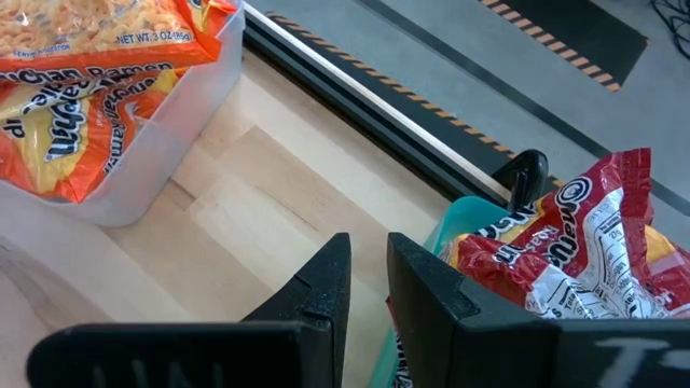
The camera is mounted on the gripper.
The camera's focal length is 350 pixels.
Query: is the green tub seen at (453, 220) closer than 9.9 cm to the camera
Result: no
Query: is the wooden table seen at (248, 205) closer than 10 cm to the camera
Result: no
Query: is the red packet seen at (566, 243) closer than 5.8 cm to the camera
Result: no
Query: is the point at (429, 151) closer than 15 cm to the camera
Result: no
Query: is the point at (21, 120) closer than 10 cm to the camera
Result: no
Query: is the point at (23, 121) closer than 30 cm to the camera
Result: yes
